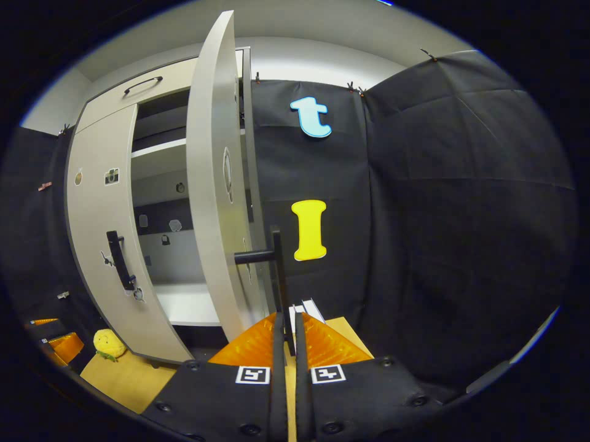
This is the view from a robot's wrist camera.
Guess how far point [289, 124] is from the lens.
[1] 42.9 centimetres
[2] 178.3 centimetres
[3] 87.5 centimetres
3
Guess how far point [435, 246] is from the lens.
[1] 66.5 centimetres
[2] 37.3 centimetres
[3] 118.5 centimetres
1
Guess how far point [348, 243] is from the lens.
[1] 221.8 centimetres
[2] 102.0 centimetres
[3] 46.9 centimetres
2
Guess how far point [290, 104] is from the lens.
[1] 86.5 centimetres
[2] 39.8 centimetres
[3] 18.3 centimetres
1
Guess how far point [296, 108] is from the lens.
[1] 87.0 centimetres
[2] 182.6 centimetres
1
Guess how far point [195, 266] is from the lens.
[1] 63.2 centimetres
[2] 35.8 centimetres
1
